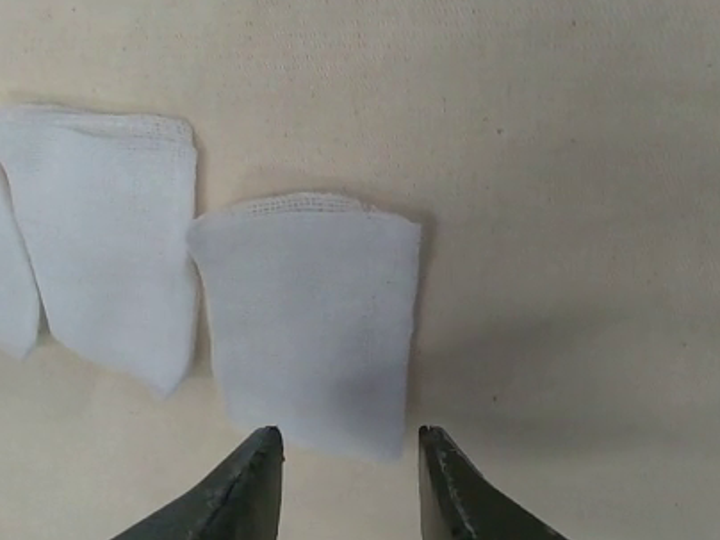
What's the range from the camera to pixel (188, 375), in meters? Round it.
Roughly 0.18 m.
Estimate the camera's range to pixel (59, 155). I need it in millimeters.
Roughly 158 mm from the viewpoint.
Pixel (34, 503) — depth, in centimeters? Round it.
About 24 cm.
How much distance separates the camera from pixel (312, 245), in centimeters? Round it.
That's 15 cm.
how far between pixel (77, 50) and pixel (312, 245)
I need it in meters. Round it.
About 0.06 m, straight-line.
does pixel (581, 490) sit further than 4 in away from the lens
yes
